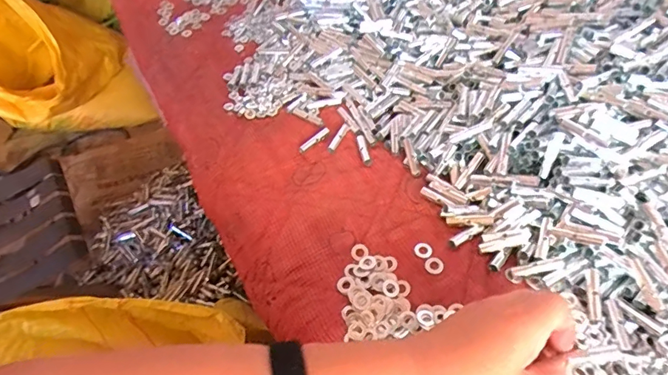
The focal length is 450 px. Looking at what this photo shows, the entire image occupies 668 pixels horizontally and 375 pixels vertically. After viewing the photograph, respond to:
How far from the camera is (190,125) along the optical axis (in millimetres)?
556

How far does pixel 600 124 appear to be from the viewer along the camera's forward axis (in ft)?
1.370

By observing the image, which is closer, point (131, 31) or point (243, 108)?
point (243, 108)

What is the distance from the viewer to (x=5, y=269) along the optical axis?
71.3 centimetres

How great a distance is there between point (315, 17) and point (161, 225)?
1.576 ft

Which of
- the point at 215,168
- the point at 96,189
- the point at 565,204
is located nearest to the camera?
the point at 565,204

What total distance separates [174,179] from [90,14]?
2.589 ft

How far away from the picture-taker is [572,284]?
394 millimetres

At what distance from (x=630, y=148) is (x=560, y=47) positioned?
0.135m

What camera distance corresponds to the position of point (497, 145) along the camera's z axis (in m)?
0.445

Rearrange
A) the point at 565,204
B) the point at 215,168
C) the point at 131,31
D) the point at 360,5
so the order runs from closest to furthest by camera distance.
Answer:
1. the point at 565,204
2. the point at 215,168
3. the point at 360,5
4. the point at 131,31

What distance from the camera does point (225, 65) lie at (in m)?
0.622

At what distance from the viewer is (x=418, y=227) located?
1.420ft

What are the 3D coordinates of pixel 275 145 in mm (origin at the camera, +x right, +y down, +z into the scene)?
(-68, -48, 526)

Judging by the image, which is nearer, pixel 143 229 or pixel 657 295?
pixel 657 295

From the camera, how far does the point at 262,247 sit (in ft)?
1.476

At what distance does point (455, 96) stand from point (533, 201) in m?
0.152

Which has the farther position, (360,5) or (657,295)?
(360,5)

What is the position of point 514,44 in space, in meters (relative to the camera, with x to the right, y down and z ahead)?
(0.199, -0.158, 0.500)

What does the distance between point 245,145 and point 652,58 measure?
42.6 cm

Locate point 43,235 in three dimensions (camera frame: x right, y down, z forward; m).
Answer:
(-0.478, 0.078, 0.745)

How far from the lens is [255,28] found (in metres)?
0.674

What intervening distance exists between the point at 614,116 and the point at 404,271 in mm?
247
